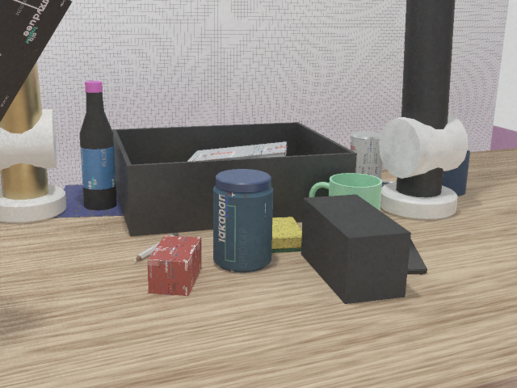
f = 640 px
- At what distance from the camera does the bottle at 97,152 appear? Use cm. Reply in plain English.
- Around 115.4 cm.
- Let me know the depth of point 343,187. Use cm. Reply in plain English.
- The depth is 105.2 cm.
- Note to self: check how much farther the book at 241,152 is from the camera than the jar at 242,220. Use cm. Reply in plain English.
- The book at 241,152 is 30.7 cm farther back.
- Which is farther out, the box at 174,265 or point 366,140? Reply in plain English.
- The more distant is point 366,140.
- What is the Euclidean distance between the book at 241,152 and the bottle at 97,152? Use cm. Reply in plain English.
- My estimate is 26.4 cm.
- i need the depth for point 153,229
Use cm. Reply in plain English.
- About 106.9 cm from the camera.
